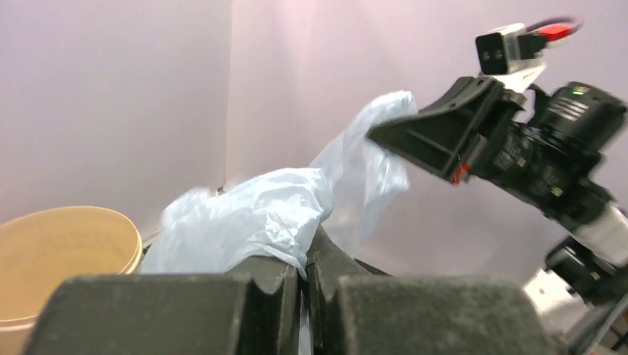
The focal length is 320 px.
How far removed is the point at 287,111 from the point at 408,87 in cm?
32.2

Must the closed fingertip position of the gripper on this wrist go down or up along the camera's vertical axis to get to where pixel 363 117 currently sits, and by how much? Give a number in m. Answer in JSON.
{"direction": "up", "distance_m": 0.078}

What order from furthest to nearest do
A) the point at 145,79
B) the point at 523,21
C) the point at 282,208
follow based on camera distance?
the point at 145,79
the point at 523,21
the point at 282,208

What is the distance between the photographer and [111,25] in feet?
1.962

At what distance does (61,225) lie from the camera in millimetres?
557

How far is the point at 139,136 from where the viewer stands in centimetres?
74.3

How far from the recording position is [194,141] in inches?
35.73

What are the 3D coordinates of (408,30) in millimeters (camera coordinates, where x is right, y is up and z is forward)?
(207, 310, 657)

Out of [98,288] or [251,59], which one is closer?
[98,288]

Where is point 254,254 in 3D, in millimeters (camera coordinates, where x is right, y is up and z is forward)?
(-15, -21, 92)

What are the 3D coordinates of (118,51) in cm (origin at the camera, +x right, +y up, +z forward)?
(-37.6, 25.7, 62.9)

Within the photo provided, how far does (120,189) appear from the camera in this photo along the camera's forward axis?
2.454 ft

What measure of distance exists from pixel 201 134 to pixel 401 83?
565mm

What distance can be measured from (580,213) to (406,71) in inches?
17.96

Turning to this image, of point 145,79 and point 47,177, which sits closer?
point 47,177

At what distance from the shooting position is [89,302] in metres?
0.032

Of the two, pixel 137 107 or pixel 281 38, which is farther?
pixel 281 38

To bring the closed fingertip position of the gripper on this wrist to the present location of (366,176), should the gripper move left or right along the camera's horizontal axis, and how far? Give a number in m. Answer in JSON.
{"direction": "right", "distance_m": 0.055}

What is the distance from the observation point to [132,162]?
29.59 inches

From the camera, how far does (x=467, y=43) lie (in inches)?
24.25

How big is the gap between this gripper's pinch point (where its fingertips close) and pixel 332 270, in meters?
0.070

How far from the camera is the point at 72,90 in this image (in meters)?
0.581

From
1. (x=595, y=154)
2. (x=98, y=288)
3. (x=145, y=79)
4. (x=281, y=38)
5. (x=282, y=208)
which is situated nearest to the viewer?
(x=98, y=288)

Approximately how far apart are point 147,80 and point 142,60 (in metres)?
0.045

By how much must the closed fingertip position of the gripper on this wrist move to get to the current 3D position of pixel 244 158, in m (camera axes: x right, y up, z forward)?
(-0.196, 0.087, 0.854)

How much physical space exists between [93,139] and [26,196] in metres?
0.154

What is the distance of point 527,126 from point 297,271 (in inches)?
12.37
